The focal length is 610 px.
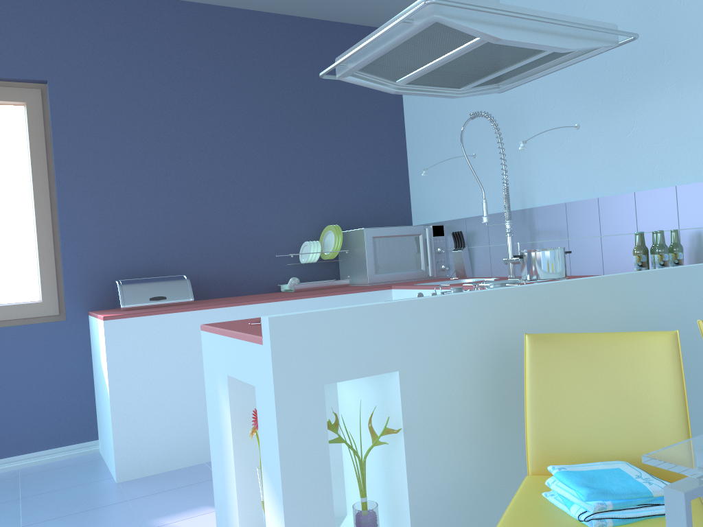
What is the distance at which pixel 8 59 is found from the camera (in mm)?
3104

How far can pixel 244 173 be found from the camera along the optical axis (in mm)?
3694

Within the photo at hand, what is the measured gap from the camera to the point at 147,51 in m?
3.44

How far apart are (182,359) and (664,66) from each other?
2.51 metres

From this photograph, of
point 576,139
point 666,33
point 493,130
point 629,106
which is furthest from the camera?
point 493,130

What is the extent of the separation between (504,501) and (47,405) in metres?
2.45

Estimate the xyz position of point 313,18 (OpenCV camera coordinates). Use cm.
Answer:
(-25, -159, 395)

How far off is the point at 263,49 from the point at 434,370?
2.80 metres

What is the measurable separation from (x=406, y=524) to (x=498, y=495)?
0.30 meters

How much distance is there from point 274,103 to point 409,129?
3.24 ft

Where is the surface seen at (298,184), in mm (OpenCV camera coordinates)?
(-334, -504, 3869)

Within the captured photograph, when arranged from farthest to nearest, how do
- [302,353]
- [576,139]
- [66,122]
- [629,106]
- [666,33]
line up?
[66,122], [576,139], [629,106], [666,33], [302,353]

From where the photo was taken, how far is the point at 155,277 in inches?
127

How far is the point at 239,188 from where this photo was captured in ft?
12.1

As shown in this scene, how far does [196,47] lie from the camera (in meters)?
3.58

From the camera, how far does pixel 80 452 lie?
10.5 feet

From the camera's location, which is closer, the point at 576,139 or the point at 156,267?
the point at 576,139

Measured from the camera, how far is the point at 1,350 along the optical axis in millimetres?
3047

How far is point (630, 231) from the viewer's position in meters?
2.77

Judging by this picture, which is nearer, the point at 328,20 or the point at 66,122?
the point at 66,122

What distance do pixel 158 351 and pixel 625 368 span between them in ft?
6.89

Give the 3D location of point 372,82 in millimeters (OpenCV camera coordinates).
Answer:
(77, -669, 2251)

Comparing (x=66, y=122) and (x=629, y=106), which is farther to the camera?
(x=66, y=122)
